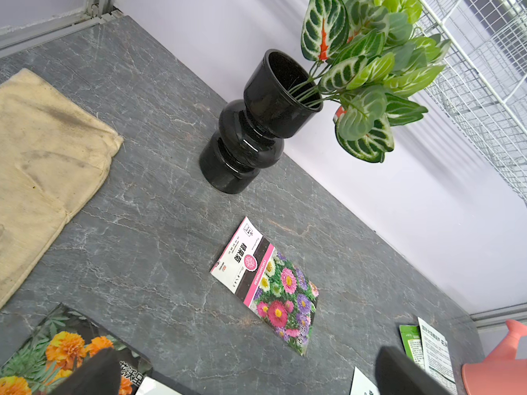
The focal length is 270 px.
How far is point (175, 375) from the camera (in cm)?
26.9
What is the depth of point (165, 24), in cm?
51.4
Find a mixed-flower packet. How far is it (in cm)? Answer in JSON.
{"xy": [253, 269], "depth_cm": 38.5}
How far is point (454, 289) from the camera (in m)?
0.731
